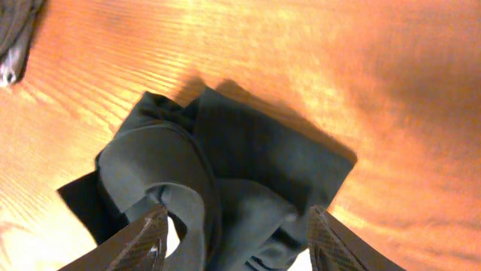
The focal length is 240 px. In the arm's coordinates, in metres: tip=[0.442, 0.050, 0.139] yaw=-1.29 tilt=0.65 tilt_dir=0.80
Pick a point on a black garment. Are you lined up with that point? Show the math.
Black garment: pixel (278, 174)
Where the gripper would land if lowered vertically: (290, 191)
Gap right in the picture ~ -0.010 m
Gap up in the picture ~ 0.014 m
Picture right, in the arm's axes = (cos(yaw), sin(yaw)) = (cos(-1.29), sin(-1.29)) = (0.277, -0.961)
Picture up, in the arm's axes = (-sin(yaw), cos(yaw)) = (0.961, 0.277)
Move = gap right * picture right + gap up * picture up = -0.010 * (0.277, -0.961) + 0.014 * (0.961, 0.277) = (0.011, 0.013) m
New position = tip + move = (0.442, 0.050) + (0.011, 0.013) = (0.453, 0.063) m
Length of the move = sqrt(0.011**2 + 0.013**2) = 0.017 m
Lined up (within 0.02 m)? 0.017 < 0.02, so yes
